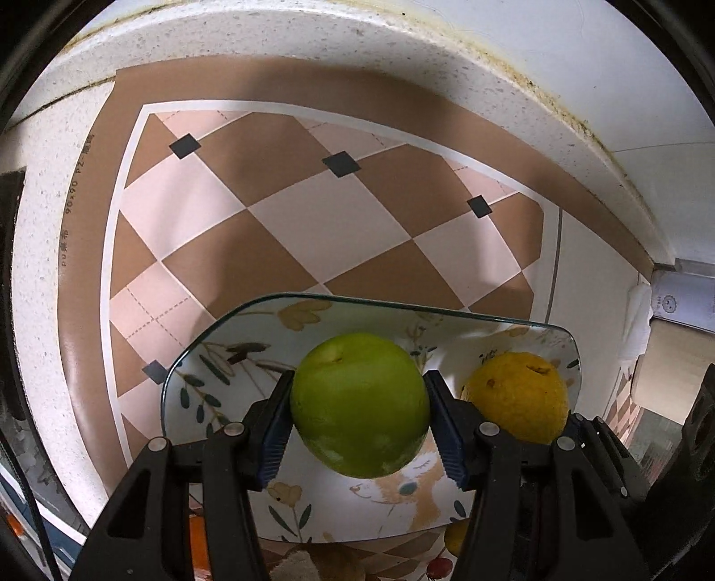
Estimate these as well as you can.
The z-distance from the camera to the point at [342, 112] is 11.6 centimetres.
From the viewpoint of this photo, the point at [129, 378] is 11.0 centimetres away.
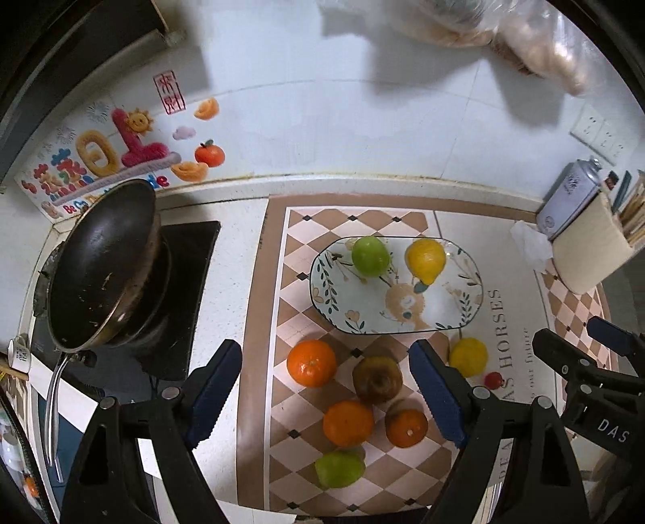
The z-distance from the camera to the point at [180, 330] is 34.9 centimetres.
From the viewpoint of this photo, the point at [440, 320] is 33.4 centimetres away.
